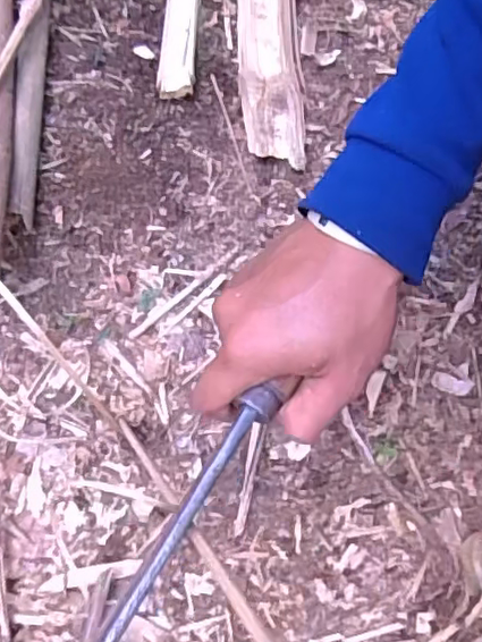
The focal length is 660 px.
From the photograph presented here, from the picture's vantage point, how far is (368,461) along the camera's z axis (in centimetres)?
49.2

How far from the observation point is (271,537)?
0.492m

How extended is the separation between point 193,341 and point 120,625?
0.246m

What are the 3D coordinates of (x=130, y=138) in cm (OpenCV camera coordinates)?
(-8.8, -14.9, 52.0)

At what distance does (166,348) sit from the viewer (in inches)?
20.00

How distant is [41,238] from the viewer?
52.2 centimetres

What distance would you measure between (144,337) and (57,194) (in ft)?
0.440

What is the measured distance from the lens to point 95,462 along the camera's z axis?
1.648 ft

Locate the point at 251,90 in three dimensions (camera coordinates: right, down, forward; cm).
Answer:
(0.8, -18.8, 50.9)

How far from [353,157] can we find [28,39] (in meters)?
0.325

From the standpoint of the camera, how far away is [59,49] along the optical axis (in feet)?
1.769

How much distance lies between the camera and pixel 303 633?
1.570 ft

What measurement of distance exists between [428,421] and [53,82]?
40.4cm

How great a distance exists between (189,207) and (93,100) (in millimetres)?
121

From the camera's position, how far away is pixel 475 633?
0.475 metres

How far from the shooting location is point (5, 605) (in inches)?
19.37

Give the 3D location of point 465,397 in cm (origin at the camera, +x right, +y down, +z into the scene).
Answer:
(17.1, 5.5, 50.1)

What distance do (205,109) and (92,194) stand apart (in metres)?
0.115

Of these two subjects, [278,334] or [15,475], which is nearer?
[278,334]

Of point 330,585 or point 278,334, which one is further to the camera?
point 330,585

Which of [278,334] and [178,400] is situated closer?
[278,334]
